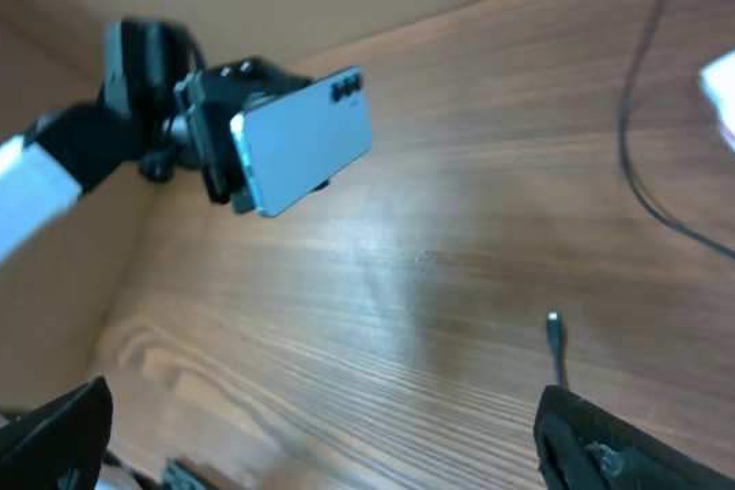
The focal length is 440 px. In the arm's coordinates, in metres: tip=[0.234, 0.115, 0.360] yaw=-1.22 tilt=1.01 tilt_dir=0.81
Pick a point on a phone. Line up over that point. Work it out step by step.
Phone: at (302, 135)
Going straight down, the gripper lands at: (578, 440)
Offset right in the image: about -0.099 m
Offset up in the image: about 0.190 m
Image right, in the arm's axes = (cos(yaw), sin(yaw)) = (cos(-1.22), sin(-1.22)) = (0.344, -0.939)
Image up, in the arm's axes = (-sin(yaw), cos(yaw)) = (0.939, 0.344)
Move = offset right * image right + offset up * image up = -0.099 * (0.344, -0.939) + 0.190 * (0.939, 0.344) = (0.144, 0.158) m
New position = tip + move = (0.234, 0.115) + (0.144, 0.158) = (0.378, 0.273) m
Length of the move = sqrt(0.144^2 + 0.158^2) = 0.214 m
Lined up already (within 0.02 m)? 0.214 >= 0.02, so no
